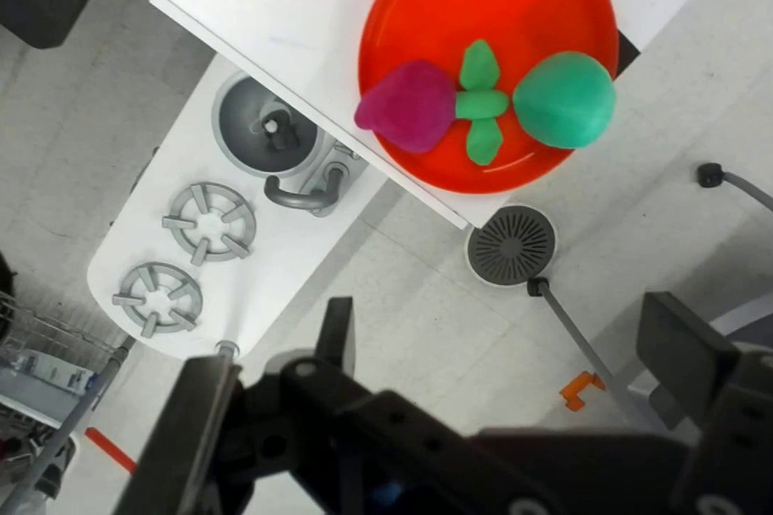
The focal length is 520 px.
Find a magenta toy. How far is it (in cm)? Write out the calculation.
Position in the image: (409, 107)
Edges: (377, 84), (507, 107)
Span in pixels = sqrt((507 - 377)^2 + (107 - 84)^2) = 132 px
Real span ≈ 9.8 cm
Distance = focal length * real span / span in pixels = 520 * 9.8 / 132 = 38.6 cm
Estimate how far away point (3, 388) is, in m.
1.19
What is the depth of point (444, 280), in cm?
139.6
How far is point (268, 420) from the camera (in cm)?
11.0
